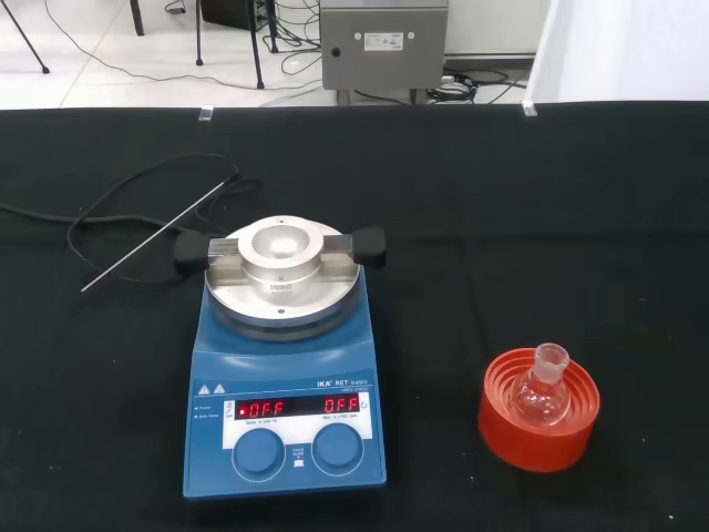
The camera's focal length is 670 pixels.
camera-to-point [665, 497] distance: 21.7in
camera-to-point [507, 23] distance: 100.0in
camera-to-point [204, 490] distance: 20.5in
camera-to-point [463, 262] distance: 30.3in
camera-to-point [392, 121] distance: 40.1in
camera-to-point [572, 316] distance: 27.8in
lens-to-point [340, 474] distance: 20.8in
